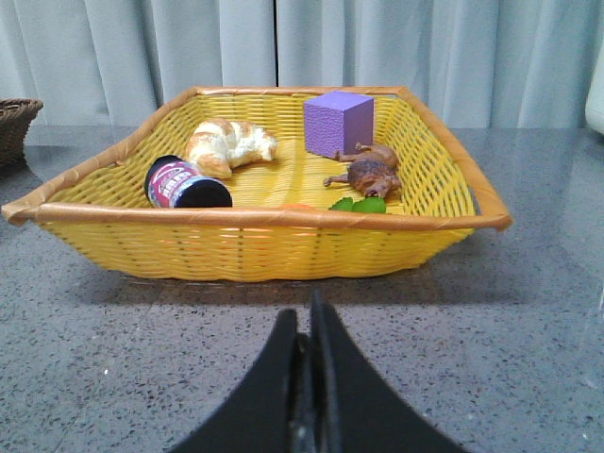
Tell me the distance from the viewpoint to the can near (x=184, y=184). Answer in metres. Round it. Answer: About 0.34m.
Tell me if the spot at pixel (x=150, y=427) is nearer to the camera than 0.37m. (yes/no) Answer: Yes.
